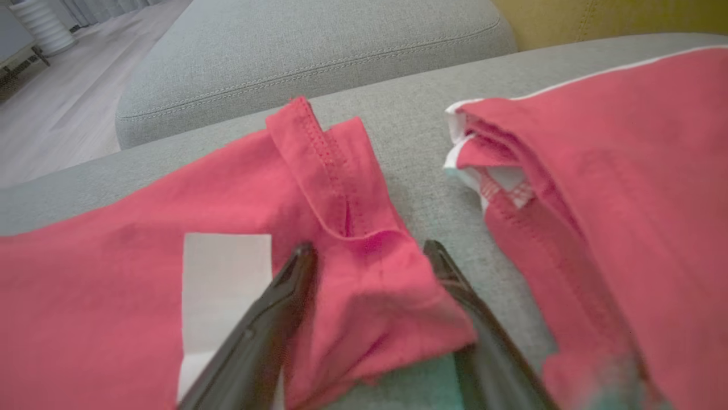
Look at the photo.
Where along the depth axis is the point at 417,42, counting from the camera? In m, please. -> ~0.318 meters
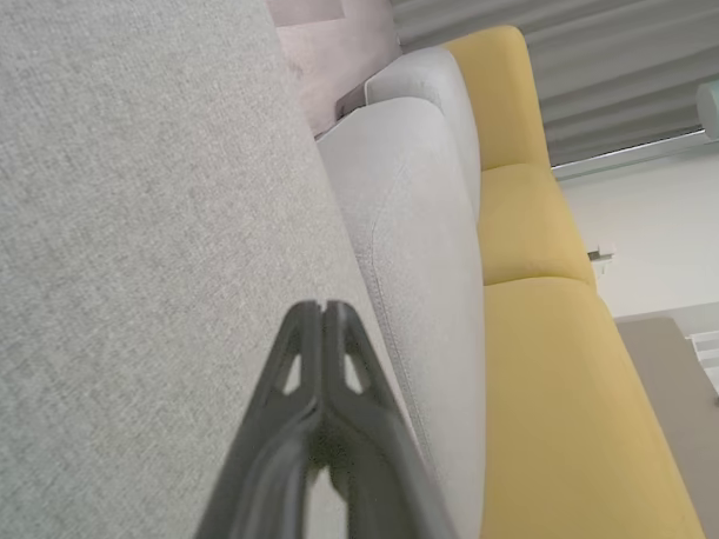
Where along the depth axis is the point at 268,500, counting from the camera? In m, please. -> ~0.064 meters
